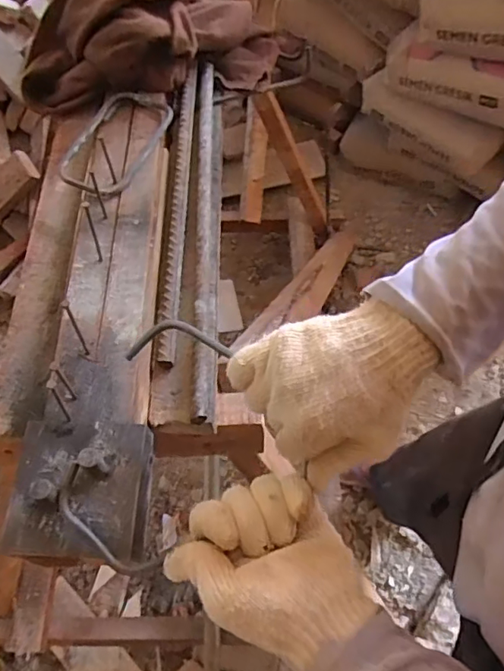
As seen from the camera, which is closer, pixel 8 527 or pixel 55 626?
pixel 8 527

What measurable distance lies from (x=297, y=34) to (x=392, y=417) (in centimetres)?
150.6

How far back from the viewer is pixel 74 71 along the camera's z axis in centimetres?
62.3

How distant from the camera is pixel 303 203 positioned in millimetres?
1326

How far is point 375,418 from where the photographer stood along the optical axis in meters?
0.34

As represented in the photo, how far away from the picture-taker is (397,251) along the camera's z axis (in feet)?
5.22

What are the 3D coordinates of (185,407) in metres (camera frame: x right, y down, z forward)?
(-0.057, 0.062, 0.454)

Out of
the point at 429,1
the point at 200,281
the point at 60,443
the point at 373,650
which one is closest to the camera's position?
the point at 373,650

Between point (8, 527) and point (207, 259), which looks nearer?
point (8, 527)

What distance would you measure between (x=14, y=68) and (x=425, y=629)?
5.341 feet

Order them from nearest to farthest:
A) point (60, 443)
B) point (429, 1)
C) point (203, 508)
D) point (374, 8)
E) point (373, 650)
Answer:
1. point (373, 650)
2. point (203, 508)
3. point (60, 443)
4. point (429, 1)
5. point (374, 8)

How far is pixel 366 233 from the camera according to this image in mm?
1612

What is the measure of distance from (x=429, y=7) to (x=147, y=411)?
116.9 cm

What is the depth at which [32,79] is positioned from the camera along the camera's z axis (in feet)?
2.09

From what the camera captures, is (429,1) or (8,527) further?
(429,1)

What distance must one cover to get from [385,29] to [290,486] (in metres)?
1.40

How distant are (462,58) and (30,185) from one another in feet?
3.54

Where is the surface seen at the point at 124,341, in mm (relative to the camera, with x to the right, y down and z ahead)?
(-113, 6, 468)

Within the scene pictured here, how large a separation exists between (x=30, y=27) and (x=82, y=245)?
48.76 inches

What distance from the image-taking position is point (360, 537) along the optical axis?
1184mm

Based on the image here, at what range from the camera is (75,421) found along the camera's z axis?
0.43 m

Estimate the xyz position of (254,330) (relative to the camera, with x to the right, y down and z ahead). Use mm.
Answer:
(3, -5, 637)

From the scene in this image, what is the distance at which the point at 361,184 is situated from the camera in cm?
165.1
